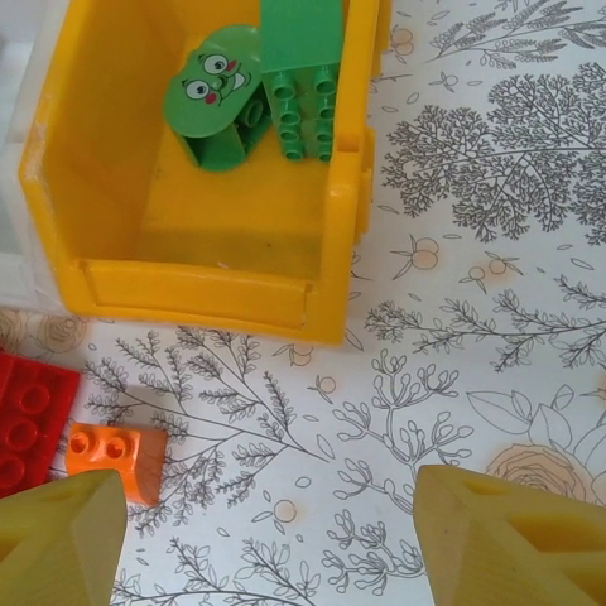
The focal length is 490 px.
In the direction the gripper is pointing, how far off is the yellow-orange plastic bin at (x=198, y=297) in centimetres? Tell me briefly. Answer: Around 10.7 centimeters forward.
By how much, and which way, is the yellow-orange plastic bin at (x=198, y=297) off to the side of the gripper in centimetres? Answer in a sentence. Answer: It's 2.6 centimeters to the left.
